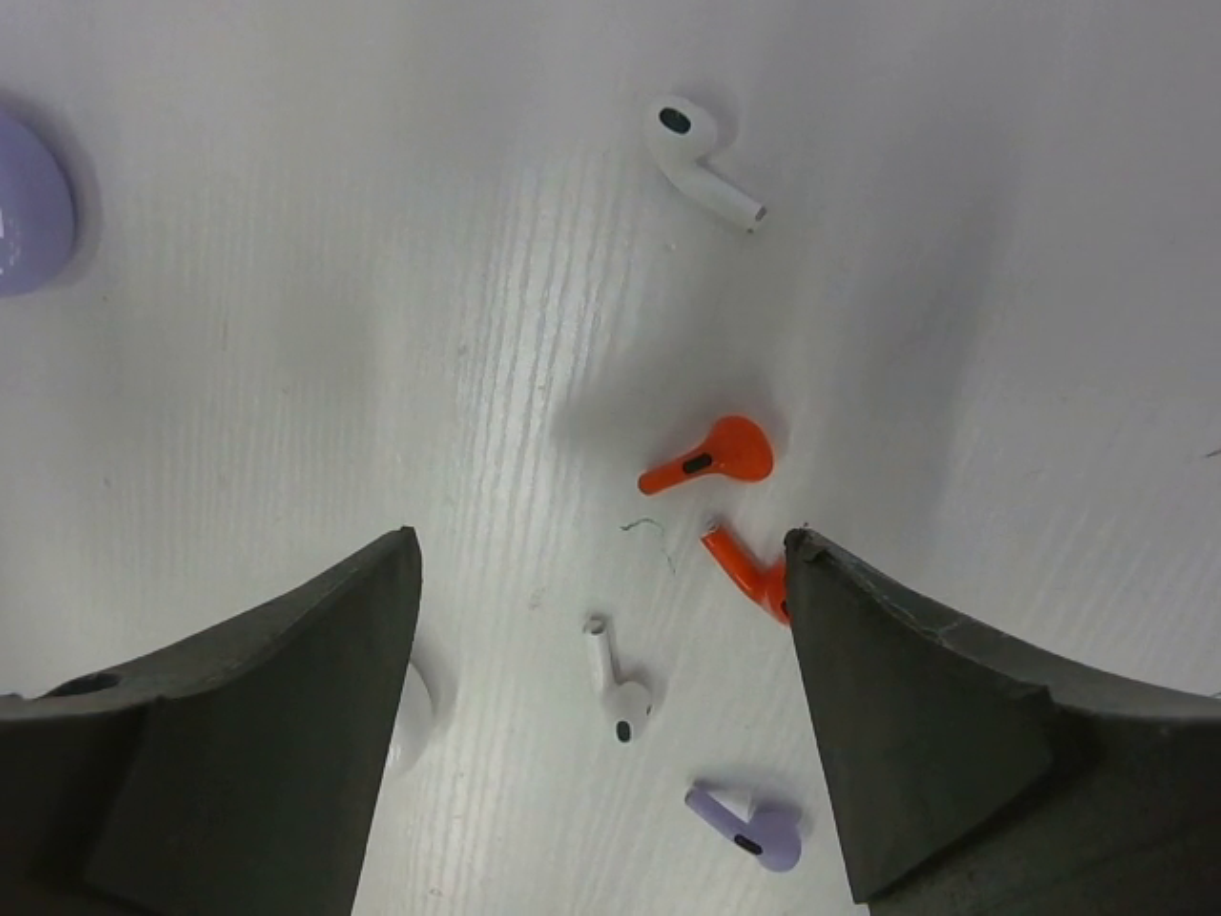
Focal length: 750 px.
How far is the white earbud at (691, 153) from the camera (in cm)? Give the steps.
Physical size ~ 2.9 cm
Endpoints: (659, 97), (732, 222)
Apparent size = sqrt((732 - 659)**2 + (222 - 97)**2) = 145 px
Distance from the camera = focal length * physical size / apparent size = 750 * 2.9 / 145 = 15.0 cm
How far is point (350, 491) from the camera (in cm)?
20.5
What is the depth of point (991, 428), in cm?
16.0
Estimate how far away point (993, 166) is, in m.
0.145
